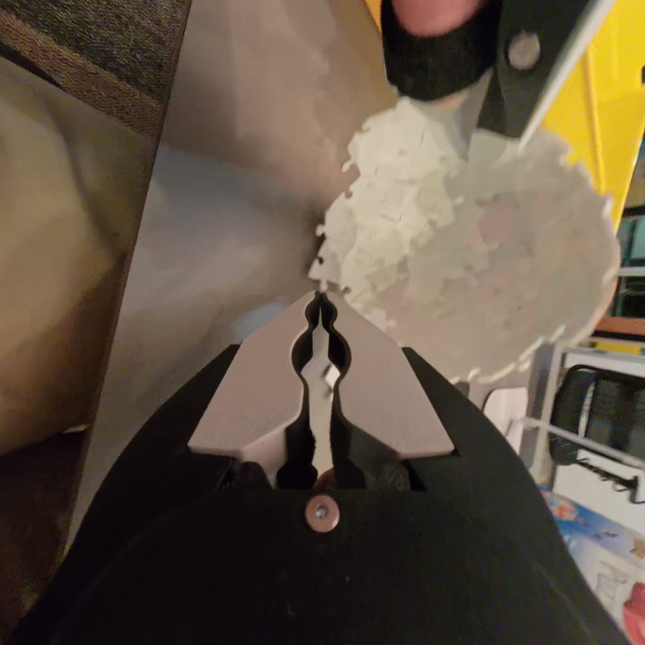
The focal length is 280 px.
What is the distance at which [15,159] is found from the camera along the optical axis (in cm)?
10.4

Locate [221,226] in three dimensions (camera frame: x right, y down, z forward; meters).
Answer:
(-0.050, -0.048, 0.138)

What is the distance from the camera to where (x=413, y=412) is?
0.241ft

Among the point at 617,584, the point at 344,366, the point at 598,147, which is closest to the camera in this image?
the point at 344,366

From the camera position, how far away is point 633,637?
211 mm

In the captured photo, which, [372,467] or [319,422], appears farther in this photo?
[319,422]

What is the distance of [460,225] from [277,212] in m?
0.106

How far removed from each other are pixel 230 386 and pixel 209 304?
7.2 cm

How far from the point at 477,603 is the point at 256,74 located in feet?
0.660

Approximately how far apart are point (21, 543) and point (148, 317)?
0.139 meters

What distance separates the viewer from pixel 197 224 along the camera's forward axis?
13.2cm

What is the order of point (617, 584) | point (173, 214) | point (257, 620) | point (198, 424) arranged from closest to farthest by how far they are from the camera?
point (257, 620) < point (198, 424) < point (173, 214) < point (617, 584)

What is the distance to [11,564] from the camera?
13.7cm

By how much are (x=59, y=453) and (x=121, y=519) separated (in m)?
0.174

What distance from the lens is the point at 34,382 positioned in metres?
0.122

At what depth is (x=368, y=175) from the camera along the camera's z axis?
0.504 feet

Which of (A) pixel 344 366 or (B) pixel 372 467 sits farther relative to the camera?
(A) pixel 344 366

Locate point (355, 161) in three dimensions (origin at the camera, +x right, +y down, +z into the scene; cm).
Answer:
(1.7, -8.2, 14.2)

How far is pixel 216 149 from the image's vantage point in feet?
0.436

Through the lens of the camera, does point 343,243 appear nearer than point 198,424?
No

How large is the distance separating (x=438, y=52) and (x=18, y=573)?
0.270 metres

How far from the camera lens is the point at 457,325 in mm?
154

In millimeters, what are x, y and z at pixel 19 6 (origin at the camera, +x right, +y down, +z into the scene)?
(-574, -600, 522)
